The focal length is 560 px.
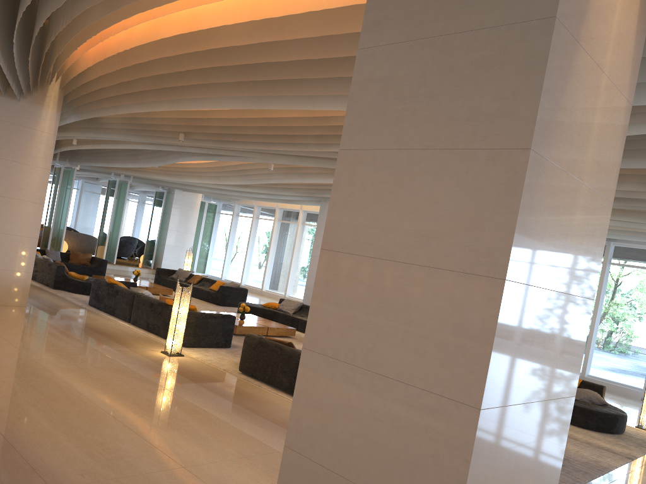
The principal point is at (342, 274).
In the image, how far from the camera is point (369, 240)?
10.5 feet

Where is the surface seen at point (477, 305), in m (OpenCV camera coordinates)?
(0.65, 0.15, 2.71)

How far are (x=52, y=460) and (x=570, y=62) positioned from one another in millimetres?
4274

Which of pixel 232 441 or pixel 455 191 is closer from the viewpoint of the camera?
pixel 455 191

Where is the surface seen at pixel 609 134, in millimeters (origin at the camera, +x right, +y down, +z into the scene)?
(1586, -830, 3319)

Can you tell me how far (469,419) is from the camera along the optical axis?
105 inches

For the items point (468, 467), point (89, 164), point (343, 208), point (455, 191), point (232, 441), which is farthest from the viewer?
point (89, 164)

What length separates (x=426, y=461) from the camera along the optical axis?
110 inches

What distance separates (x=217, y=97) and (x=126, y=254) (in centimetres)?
1934

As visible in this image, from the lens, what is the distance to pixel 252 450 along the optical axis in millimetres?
5056

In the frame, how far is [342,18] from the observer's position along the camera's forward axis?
5.01 m

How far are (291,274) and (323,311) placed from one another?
17625 mm

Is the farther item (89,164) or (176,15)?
(89,164)

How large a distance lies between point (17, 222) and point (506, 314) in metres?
9.63

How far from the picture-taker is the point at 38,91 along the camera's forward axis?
9.68 m

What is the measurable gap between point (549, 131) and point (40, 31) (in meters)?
8.89

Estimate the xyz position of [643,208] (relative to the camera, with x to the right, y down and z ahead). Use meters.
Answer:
(4.71, -1.04, 8.77)

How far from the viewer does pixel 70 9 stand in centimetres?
581

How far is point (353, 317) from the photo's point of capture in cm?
323

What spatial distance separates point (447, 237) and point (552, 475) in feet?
5.69

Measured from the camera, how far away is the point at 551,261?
9.79ft

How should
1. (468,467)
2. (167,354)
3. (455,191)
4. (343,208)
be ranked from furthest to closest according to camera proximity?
1. (167,354)
2. (343,208)
3. (455,191)
4. (468,467)
